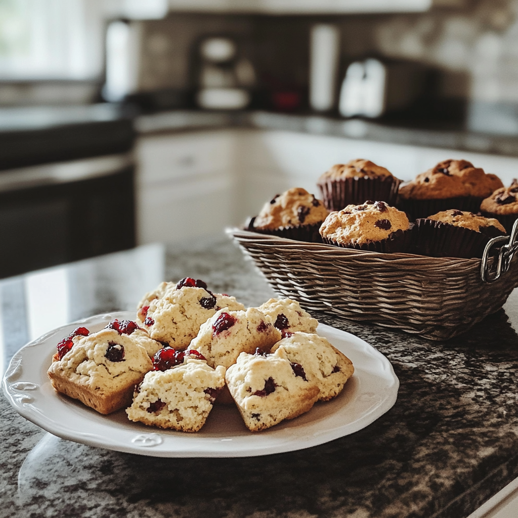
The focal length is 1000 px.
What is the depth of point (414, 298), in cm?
74.3
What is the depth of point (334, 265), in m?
0.764
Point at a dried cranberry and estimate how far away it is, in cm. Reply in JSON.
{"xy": [167, 358], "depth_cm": 63.7}
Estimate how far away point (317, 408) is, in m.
0.623
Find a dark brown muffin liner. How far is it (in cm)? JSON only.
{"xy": [383, 245], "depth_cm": 76.0}
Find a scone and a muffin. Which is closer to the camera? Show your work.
Scone: pixel (181, 311), depth: about 68.8 cm
Muffin: pixel (446, 189), depth: about 85.8 cm
Comparison: 68.8 < 85.8
Closer to the camera: scone
